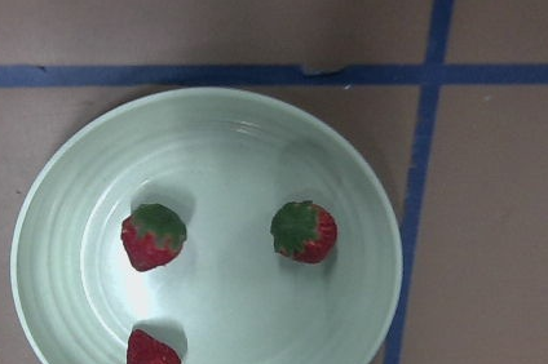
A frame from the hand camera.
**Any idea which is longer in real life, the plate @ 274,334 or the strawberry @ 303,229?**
plate

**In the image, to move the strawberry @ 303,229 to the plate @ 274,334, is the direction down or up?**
down

